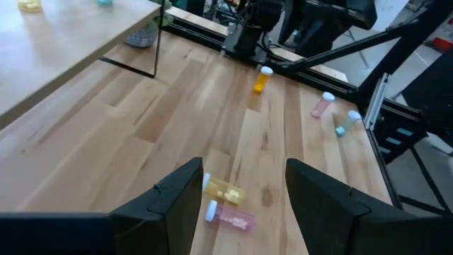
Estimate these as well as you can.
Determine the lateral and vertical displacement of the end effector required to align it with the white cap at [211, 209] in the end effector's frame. Left by 0.033 meters, down by 0.150 meters.
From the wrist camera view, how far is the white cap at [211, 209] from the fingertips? Approximately 0.219 meters.
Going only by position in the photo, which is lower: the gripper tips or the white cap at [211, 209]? The white cap at [211, 209].
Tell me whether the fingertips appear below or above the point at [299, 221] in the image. Above.
